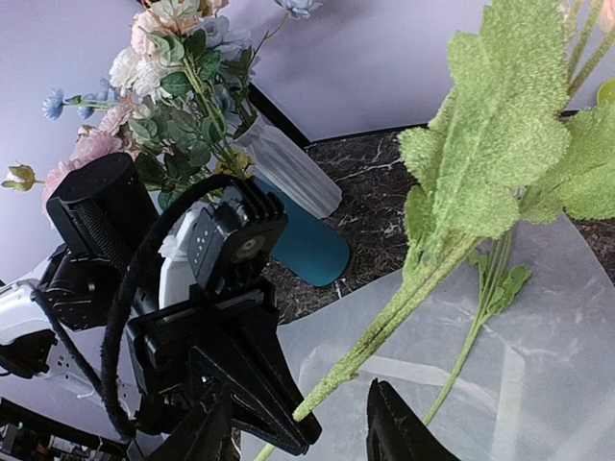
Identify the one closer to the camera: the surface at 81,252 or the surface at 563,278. the surface at 81,252
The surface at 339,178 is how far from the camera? 27.9 inches
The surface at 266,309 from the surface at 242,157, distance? 11.1 inches
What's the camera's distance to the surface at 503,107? 2.5 inches
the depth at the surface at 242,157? 17.4 inches
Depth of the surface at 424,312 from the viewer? 15.9 inches
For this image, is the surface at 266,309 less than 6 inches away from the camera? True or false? false
